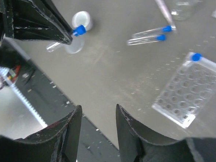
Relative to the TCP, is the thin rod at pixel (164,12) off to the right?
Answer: yes
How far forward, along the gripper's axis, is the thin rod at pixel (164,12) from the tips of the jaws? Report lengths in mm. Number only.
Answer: 257
